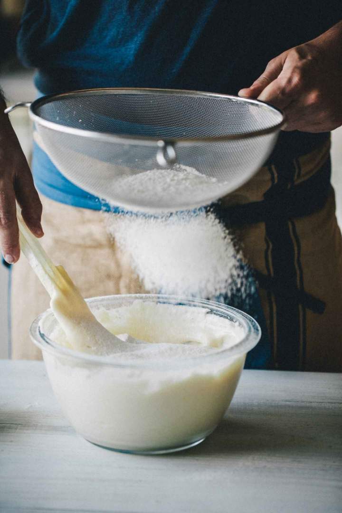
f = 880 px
- Give me the longest visible dimension of the metal ring on sieve. Answer in m.
- 0.225 m.
- What is the maximum extent of the glass bowl rim near <156, 364> in m?
- 0.203 m.
- Camera-to-metal ring on sieve range in m?
- 0.734 m.
